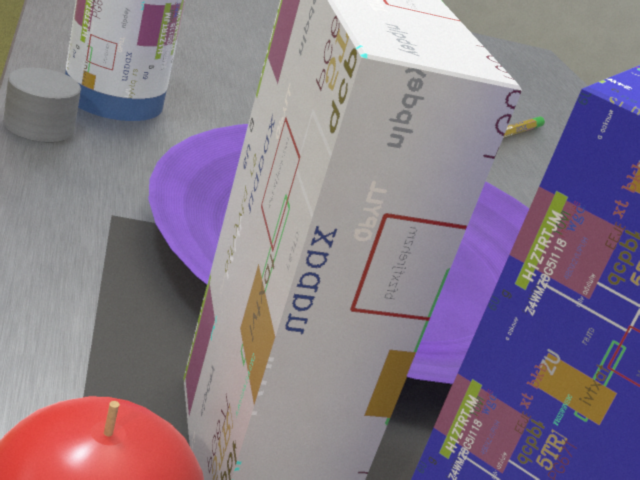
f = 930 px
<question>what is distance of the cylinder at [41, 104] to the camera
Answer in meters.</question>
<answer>0.495</answer>
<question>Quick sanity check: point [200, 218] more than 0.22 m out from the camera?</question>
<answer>yes</answer>
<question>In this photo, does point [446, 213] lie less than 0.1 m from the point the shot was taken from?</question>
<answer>no</answer>
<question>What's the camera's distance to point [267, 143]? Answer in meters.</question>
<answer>0.284</answer>
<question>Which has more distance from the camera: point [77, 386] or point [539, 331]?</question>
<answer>point [77, 386]</answer>
